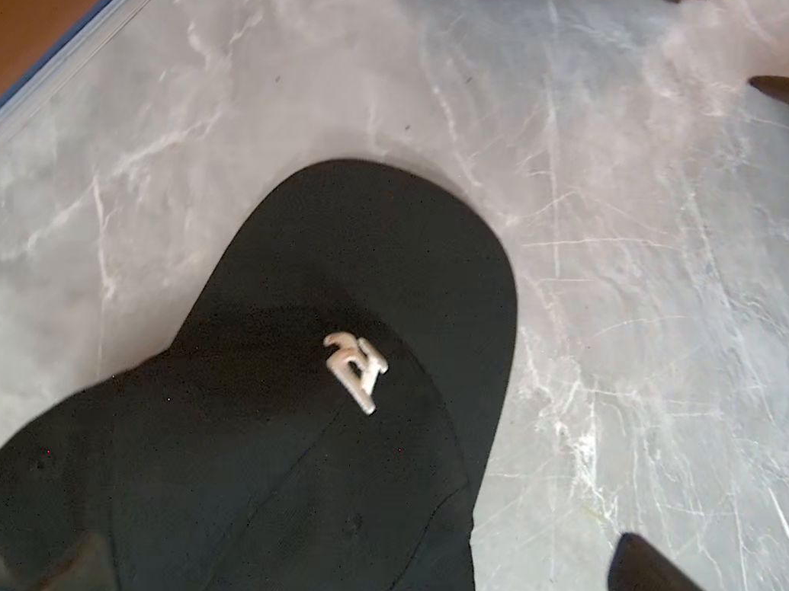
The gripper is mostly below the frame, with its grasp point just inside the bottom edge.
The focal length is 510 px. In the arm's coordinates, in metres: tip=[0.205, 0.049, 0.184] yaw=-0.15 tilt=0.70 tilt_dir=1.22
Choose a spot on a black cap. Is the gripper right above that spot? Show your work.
Black cap: at (271, 467)
Spot straight below the gripper: (327, 484)
Gap right in the image ≈ -0.019 m
Gap up in the image ≈ 0.006 m
Image right, in the arm's axes = (cos(yaw), sin(yaw)) = (cos(-0.15), sin(-0.15)) = (0.989, -0.149)
Image up, in the arm's axes = (-sin(yaw), cos(yaw)) = (0.149, 0.989)
Move = gap right × image right + gap up × image up = -0.019 × (0.989, -0.149) + 0.006 × (0.149, 0.989) = (-0.018, 0.009) m
New position = tip + move = (0.205, 0.049) + (-0.018, 0.009) = (0.187, 0.058) m
Distance to move = √((-0.018)² + 0.009²) = 0.02012 m
Lined up (within 0.02 m)? 0.02012 ≥ 0.02, so no
